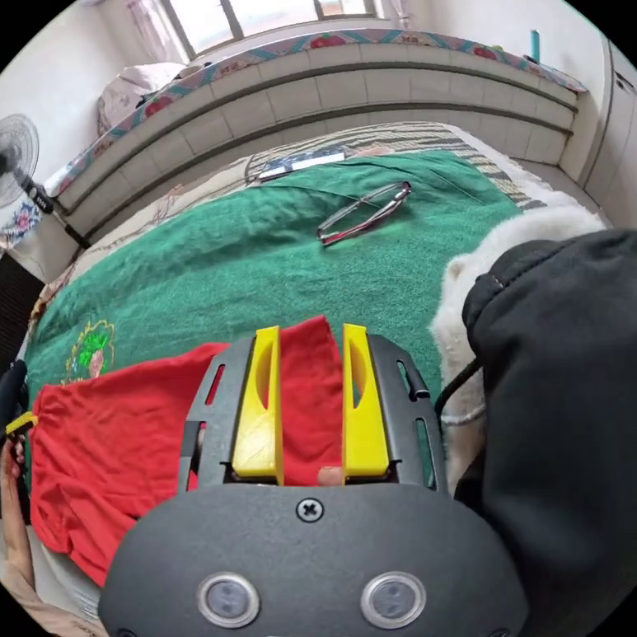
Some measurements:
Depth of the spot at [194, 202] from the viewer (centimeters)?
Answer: Its depth is about 46.8 cm.
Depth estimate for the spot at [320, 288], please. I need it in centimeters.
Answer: Roughly 26.3 cm.
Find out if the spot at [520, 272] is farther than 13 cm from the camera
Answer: no
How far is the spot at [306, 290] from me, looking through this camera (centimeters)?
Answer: The spot at [306, 290] sits about 26.6 cm away.
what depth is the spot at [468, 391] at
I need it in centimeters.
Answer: Its depth is about 13.0 cm.
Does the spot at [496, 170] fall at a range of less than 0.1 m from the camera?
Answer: no
